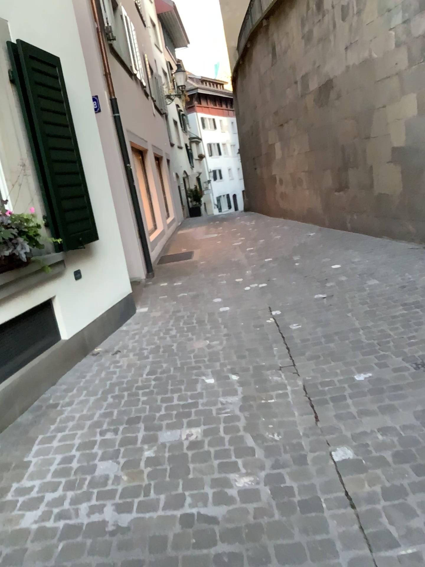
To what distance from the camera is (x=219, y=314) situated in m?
4.55

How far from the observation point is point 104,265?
175 inches

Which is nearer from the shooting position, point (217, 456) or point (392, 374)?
point (217, 456)

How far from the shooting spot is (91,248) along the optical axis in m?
4.16

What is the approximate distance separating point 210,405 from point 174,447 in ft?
1.48

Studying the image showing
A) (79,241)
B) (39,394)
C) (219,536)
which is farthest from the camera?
(79,241)

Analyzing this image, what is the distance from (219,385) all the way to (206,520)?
3.94ft

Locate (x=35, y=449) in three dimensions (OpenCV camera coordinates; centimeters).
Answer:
(-95, 93, 256)

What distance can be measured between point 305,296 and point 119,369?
2.01m

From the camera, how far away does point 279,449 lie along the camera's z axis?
231 centimetres

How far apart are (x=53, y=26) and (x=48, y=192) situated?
1.61 meters

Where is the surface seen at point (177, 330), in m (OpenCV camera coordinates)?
(-0.31, 0.48, 4.28)

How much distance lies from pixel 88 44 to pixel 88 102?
865 millimetres

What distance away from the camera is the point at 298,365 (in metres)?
3.21

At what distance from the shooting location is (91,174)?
4.35 metres

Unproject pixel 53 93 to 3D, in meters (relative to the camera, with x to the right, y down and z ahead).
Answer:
(-1.21, -1.41, 3.62)

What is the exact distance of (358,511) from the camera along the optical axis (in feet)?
6.02

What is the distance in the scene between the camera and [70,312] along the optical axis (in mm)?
3773

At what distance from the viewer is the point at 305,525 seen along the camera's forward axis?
181 cm

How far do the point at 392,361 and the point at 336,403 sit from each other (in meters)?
0.57

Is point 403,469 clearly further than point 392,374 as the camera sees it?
No

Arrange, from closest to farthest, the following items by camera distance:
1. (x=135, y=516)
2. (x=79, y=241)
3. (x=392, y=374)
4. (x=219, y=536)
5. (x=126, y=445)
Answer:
1. (x=219, y=536)
2. (x=135, y=516)
3. (x=126, y=445)
4. (x=392, y=374)
5. (x=79, y=241)

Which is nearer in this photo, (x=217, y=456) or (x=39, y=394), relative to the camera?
(x=217, y=456)
